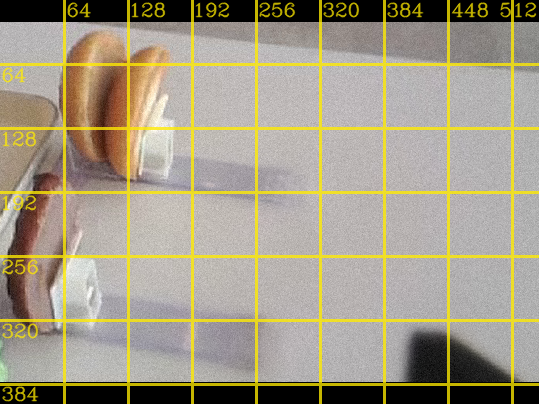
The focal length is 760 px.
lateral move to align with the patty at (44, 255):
0.070 metres left
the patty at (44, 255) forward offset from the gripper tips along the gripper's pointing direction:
0.272 metres
